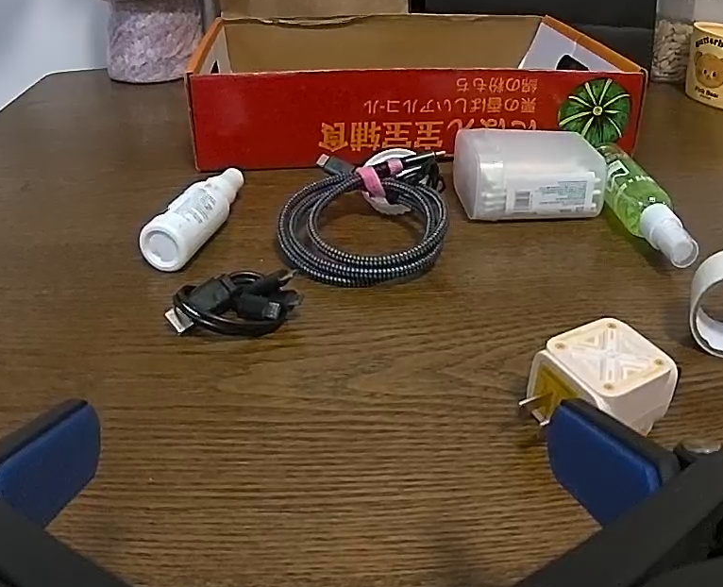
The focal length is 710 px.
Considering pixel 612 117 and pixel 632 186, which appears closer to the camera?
pixel 632 186

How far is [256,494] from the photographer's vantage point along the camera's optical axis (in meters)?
0.238

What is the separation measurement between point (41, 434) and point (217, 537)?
0.120 metres

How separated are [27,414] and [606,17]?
0.663 m

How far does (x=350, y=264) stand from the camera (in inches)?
13.73

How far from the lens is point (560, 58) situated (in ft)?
2.006

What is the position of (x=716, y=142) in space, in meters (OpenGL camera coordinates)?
(0.319, 0.129, -0.562)

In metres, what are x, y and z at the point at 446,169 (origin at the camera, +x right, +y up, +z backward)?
(0.059, 0.084, -0.476)

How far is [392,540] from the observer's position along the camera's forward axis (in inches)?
8.74

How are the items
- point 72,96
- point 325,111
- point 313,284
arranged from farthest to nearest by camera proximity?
point 72,96 > point 325,111 > point 313,284

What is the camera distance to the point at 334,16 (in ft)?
2.295

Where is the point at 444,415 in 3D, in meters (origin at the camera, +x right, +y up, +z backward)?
(0.033, -0.048, -0.274)

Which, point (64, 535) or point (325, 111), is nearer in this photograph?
point (64, 535)

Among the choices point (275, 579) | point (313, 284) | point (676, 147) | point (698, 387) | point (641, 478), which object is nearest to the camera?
point (641, 478)

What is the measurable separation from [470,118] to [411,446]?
28.7 cm

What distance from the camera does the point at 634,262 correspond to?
37.7 centimetres

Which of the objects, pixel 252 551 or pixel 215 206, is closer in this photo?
pixel 252 551

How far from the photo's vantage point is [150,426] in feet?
0.873

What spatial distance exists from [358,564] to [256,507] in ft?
0.140

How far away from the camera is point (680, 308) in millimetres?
338

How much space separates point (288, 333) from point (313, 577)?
13.5 cm

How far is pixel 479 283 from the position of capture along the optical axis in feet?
1.175

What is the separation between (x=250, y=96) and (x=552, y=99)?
0.694ft
